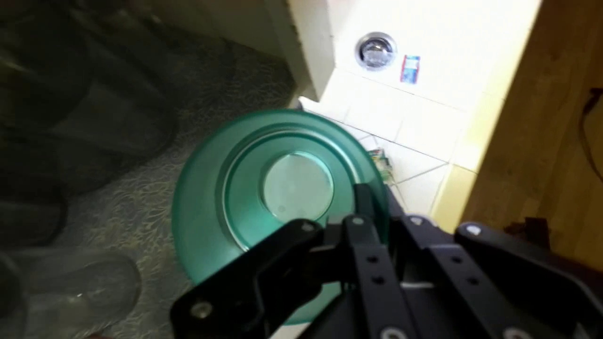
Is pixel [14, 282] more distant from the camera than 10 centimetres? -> yes
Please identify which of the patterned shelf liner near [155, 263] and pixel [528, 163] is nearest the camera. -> patterned shelf liner near [155, 263]
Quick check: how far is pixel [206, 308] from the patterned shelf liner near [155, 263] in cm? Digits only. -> 28.5
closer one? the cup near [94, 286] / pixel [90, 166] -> cup near [94, 286]
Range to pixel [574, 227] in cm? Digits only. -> 138.9
